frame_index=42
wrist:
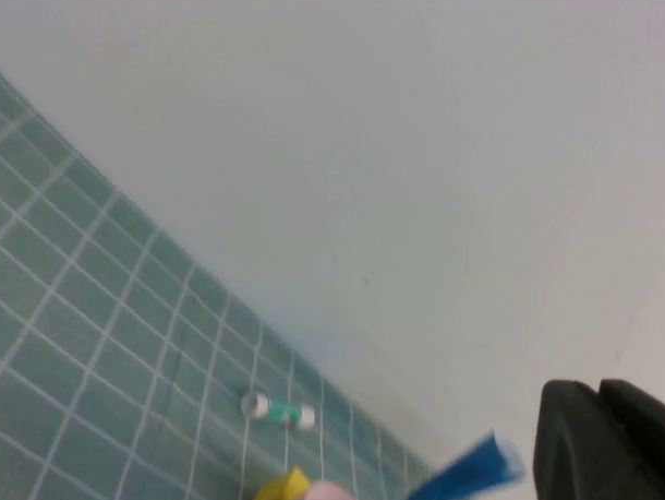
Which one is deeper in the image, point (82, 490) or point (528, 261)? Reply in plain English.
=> Point (528, 261), I'd say.
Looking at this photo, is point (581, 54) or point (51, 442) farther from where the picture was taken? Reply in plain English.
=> I think point (581, 54).
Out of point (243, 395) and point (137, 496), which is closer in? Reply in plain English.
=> Point (137, 496) is closest.
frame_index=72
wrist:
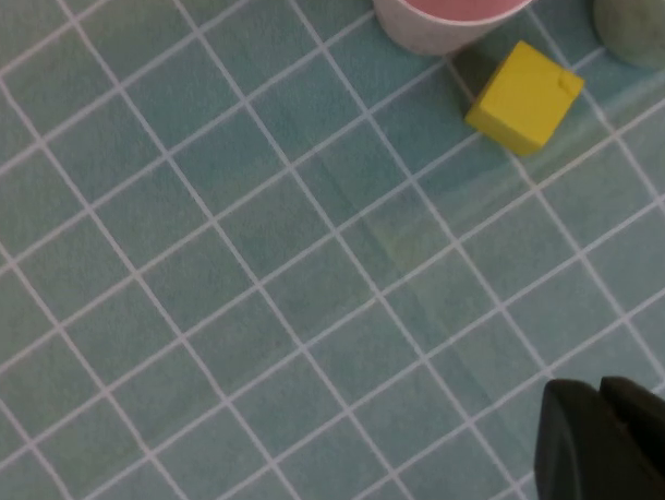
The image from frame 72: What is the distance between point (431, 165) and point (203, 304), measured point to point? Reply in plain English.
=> Just about 13.5 centimetres.
